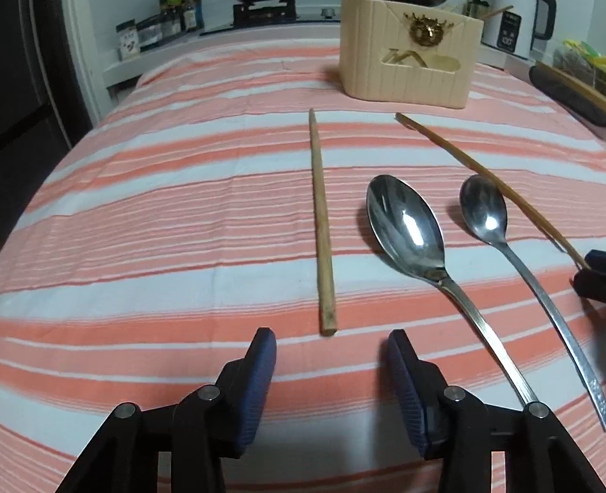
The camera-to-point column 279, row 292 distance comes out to 5.6 inches.
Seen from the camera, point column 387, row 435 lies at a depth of 3.7 inches.
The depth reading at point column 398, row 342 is 4.1 inches.
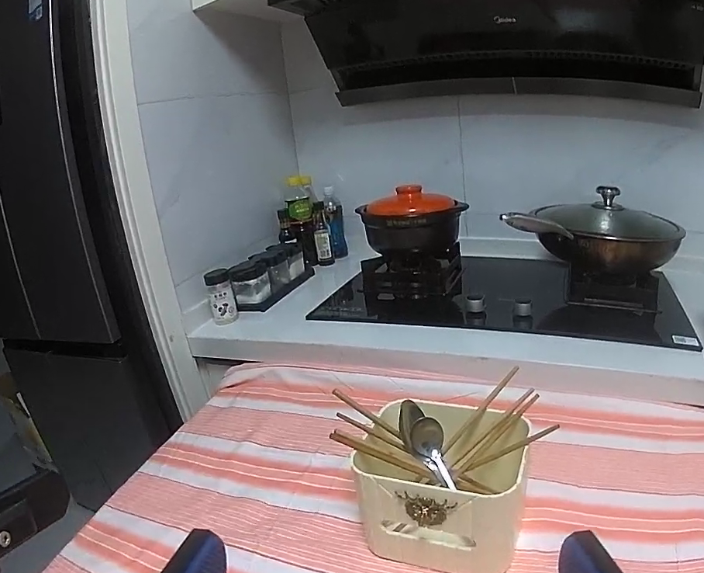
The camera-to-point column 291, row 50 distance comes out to 50.8 inches.
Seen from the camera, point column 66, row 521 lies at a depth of 59.9 inches.
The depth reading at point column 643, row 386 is 24.3 inches.
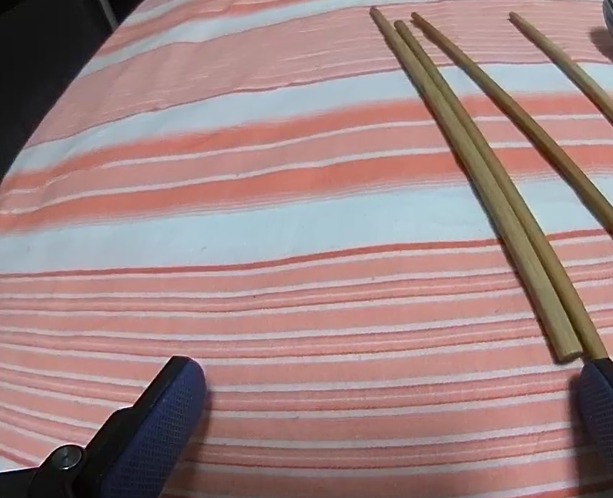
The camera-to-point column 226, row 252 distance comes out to 6.4 inches.
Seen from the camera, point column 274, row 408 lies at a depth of 4.8 inches.
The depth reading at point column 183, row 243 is 6.7 inches.
